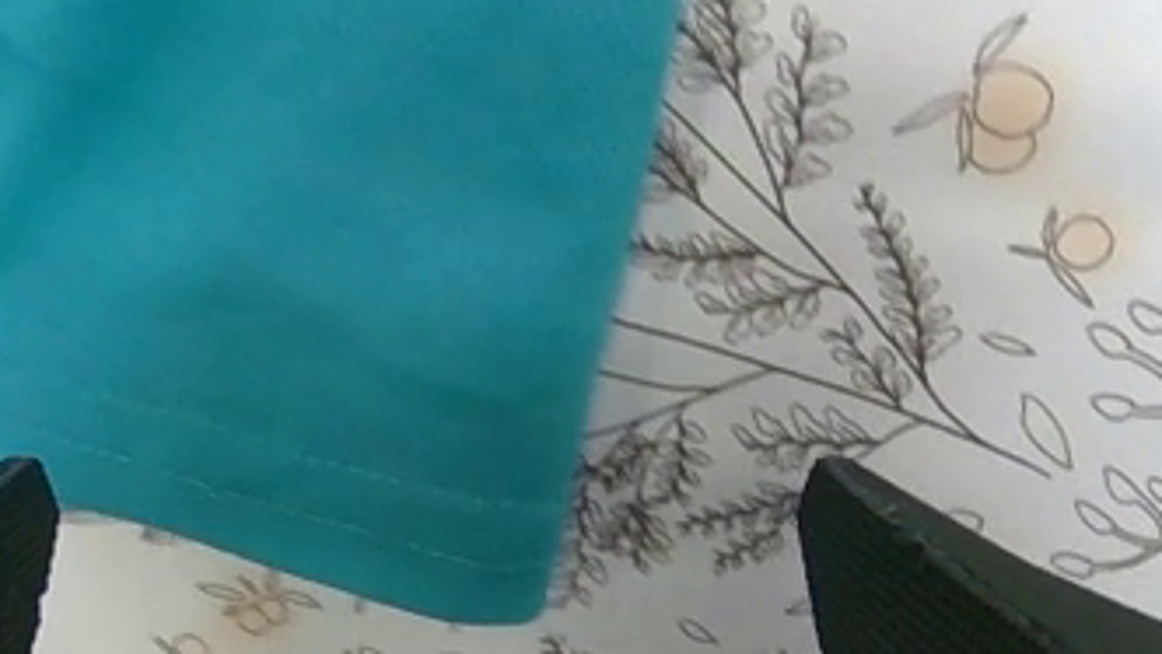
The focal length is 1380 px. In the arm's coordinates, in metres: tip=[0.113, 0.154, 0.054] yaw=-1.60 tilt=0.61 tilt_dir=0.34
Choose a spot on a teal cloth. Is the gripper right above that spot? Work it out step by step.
Teal cloth: pixel (180, 92)
Spot straight below the gripper: (489, 386)
Error right in the image ≈ -0.043 m
Error up in the image ≈ 0.037 m
Image right, in the arm's axes = (cos(yaw), sin(yaw)) = (cos(-1.60), sin(-1.60)) = (-0.029, -1.000)
Image up, in the arm's axes = (-sin(yaw), cos(yaw)) = (1.000, -0.029)
Move = error right * image right + error up * image up = -0.043 * (-0.029, -1.000) + 0.037 * (1.000, -0.029) = (0.038, 0.042) m
New position = tip + move = (0.113, 0.154) + (0.038, 0.042) = (0.151, 0.196) m
Distance to move = sqrt(0.038^2 + 0.042^2) = 0.057 m
Lined up (within 0.02 m)? 0.057 >= 0.02, so no
